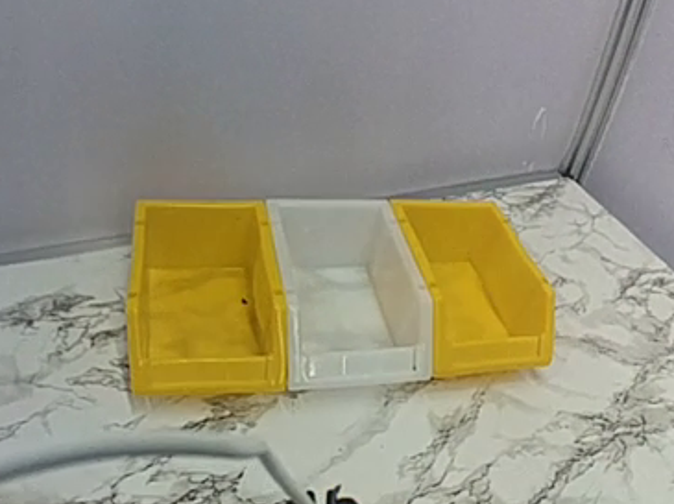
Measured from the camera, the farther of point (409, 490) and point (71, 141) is point (71, 141).
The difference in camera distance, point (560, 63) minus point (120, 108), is 0.220 m.
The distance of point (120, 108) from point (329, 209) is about 0.219 m.
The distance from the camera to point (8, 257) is 0.570 m.
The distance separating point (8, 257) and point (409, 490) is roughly 0.439 m.
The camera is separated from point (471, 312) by 0.615 m.
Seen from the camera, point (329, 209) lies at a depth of 0.588 m.
